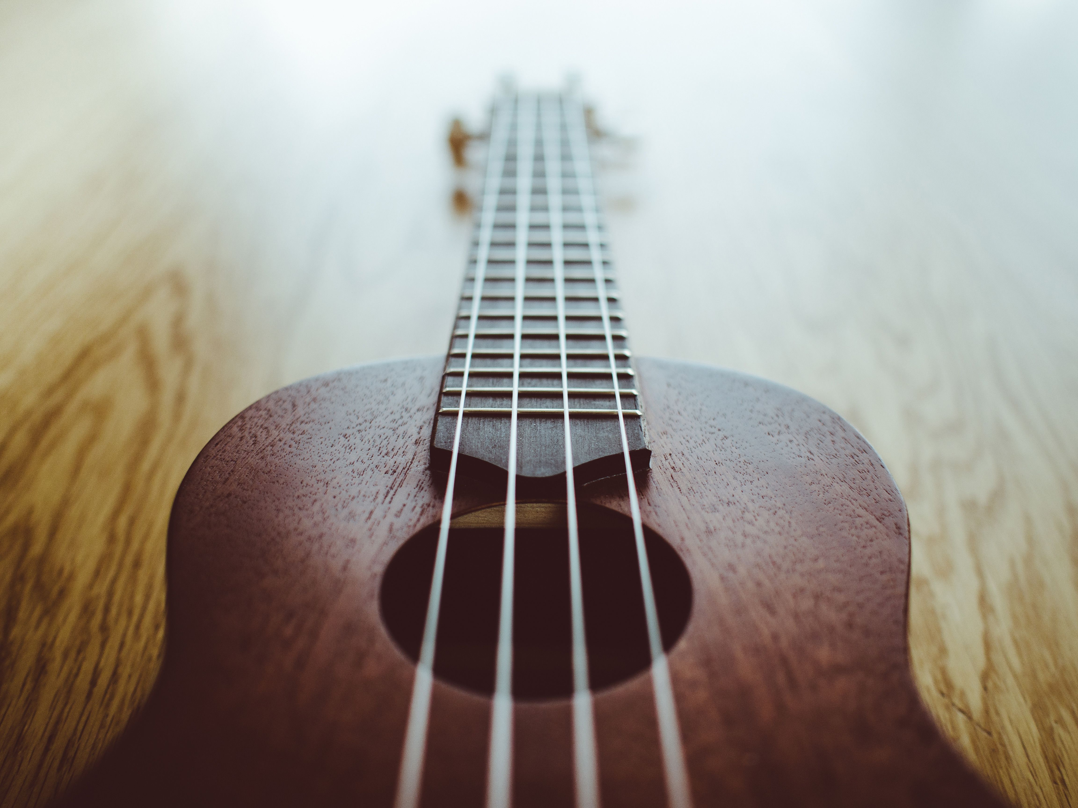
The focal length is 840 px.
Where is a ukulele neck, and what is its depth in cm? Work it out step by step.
Pixel: (538, 314)
Edges: (538, 97), (541, 478)
Span in the image = √((541 - 538)² + (478 - 97)²) = 381 px
Real span ≈ 9.4 cm
Depth = focal length × real span / span in the image = 840 × 9.4 / 381 = 20.7 cm
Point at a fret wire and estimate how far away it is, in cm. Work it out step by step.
Pixel: (537, 412)
Edges: (438, 412), (642, 414)
Span in the image = √((642 - 438)² + (414 - 412)²) = 204 px
Real span ≈ 4.3 cm
Depth = focal length × real span / span in the image = 840 × 4.3 / 204 = 17.7 cm
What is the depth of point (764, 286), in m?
0.277
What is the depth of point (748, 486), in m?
0.162
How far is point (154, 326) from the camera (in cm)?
25.2
